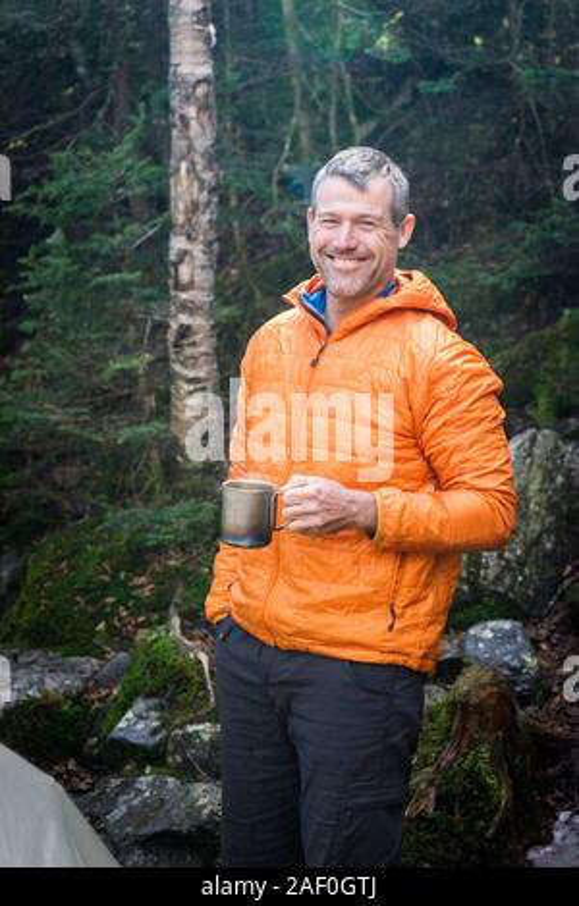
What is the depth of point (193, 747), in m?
5.16
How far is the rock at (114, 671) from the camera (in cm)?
626.6
